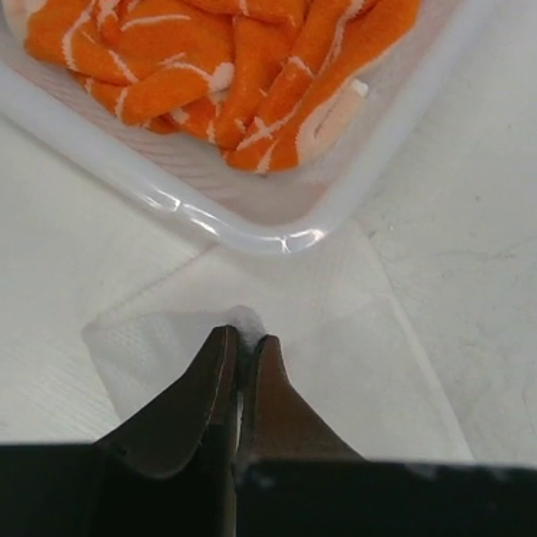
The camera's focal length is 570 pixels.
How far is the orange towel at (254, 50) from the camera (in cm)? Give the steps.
Actual size ≈ 18.7 cm
Opposite edges: (28, 50), (387, 50)
Size in pixels = 387 - 28 = 359 px
Distance = focal length * actual size / size in pixels = 570 * 18.7 / 359 = 29.7 cm
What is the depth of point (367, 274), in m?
0.34
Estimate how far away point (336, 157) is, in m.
0.26
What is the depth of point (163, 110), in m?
0.29
